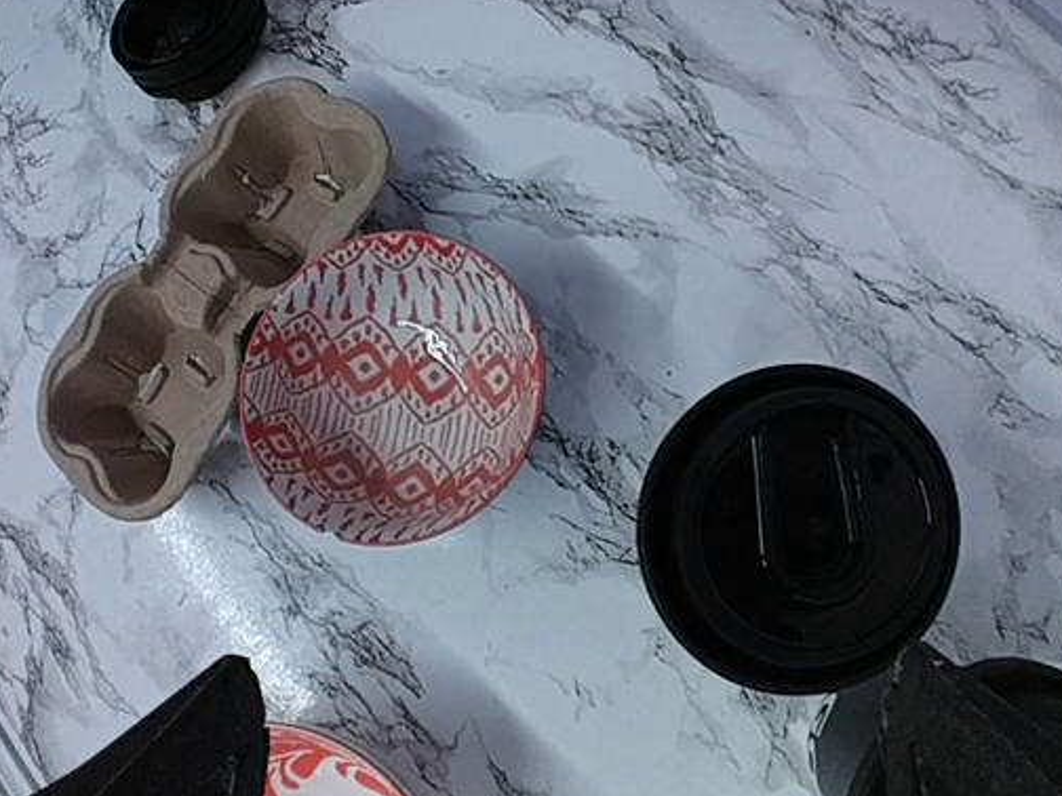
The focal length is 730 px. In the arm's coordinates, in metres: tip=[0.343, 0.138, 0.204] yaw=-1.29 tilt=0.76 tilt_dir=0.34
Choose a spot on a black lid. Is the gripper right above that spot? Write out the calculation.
Black lid: at (799, 510)
Where the gripper would land: (600, 613)
Error right in the image ≈ 0.052 m
Error up in the image ≈ 0.031 m
Image right, in the arm's axes = (cos(yaw), sin(yaw)) = (cos(-1.29), sin(-1.29)) = (0.277, -0.961)
Image up, in the arm's axes = (-sin(yaw), cos(yaw)) = (0.961, 0.277)
Move = error right · image right + error up · image up = 0.052 · (0.277, -0.961) + 0.031 · (0.961, 0.277) = (0.044, -0.041) m
Target = tip + move = (0.343, 0.138) + (0.044, -0.041) = (0.387, 0.097) m
Length of the move = √(0.044² + (-0.041)²) = 0.060 m
Lined up (within 0.02 m)? 0.060 ≥ 0.02, so no
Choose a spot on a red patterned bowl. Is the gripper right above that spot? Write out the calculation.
Red patterned bowl: at (390, 386)
Where the gripper would land: (600, 613)
Error right in the image ≈ -0.086 m
Error up in the image ≈ 0.095 m
Image right, in the arm's axes = (cos(yaw), sin(yaw)) = (cos(-1.29), sin(-1.29)) = (0.277, -0.961)
Image up, in the arm's axes = (-sin(yaw), cos(yaw)) = (0.961, 0.277)
Move = error right · image right + error up · image up = -0.086 · (0.277, -0.961) + 0.095 · (0.961, 0.277) = (0.067, 0.109) m
Target = tip + move = (0.343, 0.138) + (0.067, 0.109) = (0.410, 0.247) m
Length of the move = √(0.067² + 0.109²) = 0.128 m
Lined up (within 0.02 m)? 0.128 ≥ 0.02, so no
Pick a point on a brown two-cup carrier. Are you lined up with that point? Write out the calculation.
Brown two-cup carrier: at (279, 184)
Where the gripper would land: (600, 613)
Error right in the image ≈ -0.154 m
Error up in the image ≈ 0.198 m
Image right, in the arm's axes = (cos(yaw), sin(yaw)) = (cos(-1.29), sin(-1.29)) = (0.277, -0.961)
Image up, in the arm's axes = (-sin(yaw), cos(yaw)) = (0.961, 0.277)
Move = error right · image right + error up · image up = -0.154 · (0.277, -0.961) + 0.198 · (0.961, 0.277) = (0.148, 0.203) m
Target = tip + move = (0.343, 0.138) + (0.148, 0.203) = (0.491, 0.341) m
Length of the move = √(0.148² + 0.203²) = 0.251 m
Lined up (within 0.02 m)? 0.251 ≥ 0.02, so no
